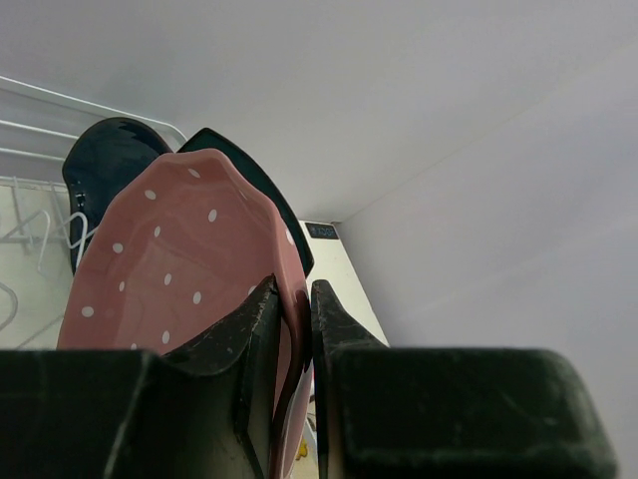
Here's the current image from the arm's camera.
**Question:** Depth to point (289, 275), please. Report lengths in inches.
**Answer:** Around 5.5in.

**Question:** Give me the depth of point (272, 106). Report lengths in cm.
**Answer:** 43.1cm, roughly.

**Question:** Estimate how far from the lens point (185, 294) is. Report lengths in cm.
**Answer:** The camera is 20.5cm from point (185, 294).

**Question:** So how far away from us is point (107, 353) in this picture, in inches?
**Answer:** Estimated at 1.4in.

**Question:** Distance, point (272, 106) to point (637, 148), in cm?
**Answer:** approx 58.4cm

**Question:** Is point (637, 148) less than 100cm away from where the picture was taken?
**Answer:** Yes

